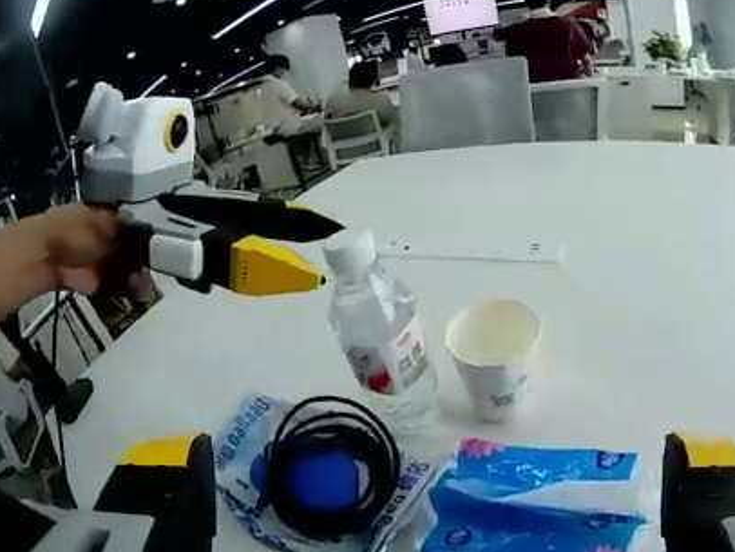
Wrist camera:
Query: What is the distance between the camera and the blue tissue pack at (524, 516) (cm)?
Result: Roughly 18.1 cm
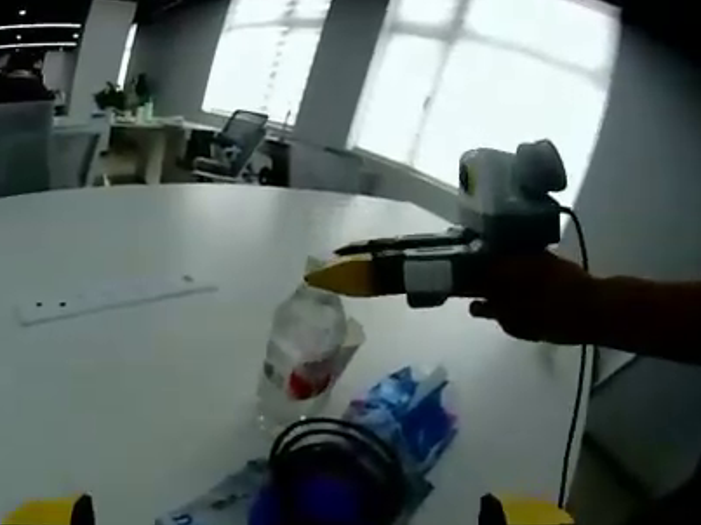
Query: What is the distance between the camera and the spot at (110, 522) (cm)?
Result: Roughly 17.7 cm
